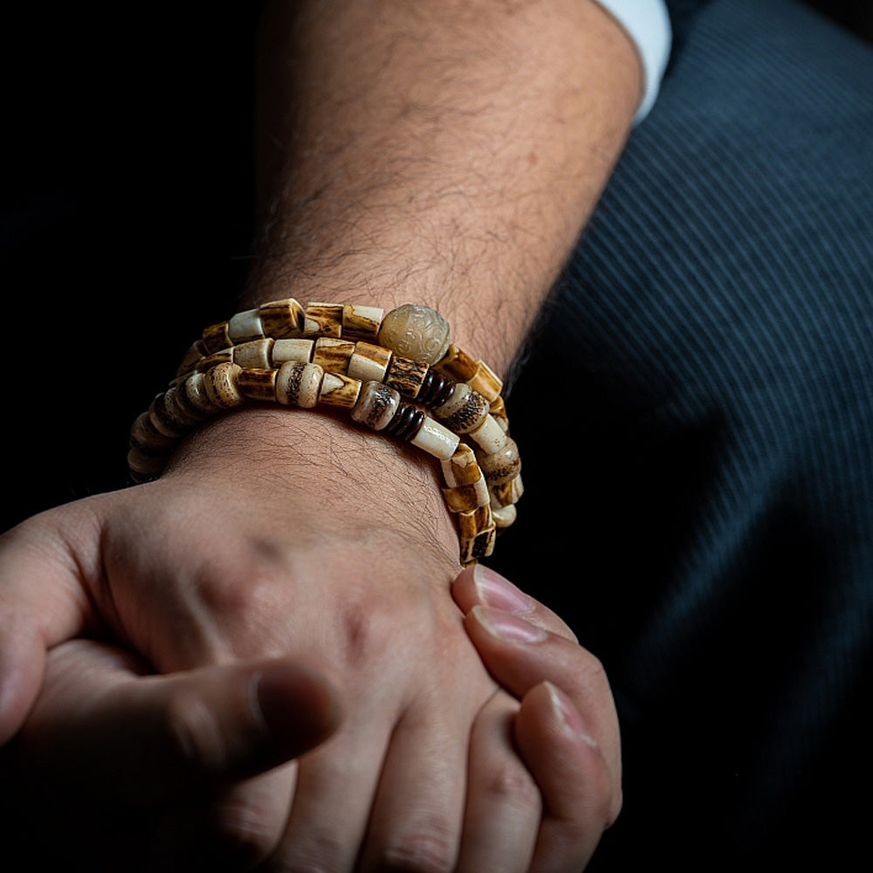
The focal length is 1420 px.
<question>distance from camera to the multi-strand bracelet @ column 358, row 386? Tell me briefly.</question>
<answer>Approximately 28.3 centimeters.</answer>
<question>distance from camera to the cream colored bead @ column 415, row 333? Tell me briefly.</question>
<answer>Approximately 28.7 centimeters.</answer>
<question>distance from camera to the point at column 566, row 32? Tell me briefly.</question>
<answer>Approximately 33.6 centimeters.</answer>
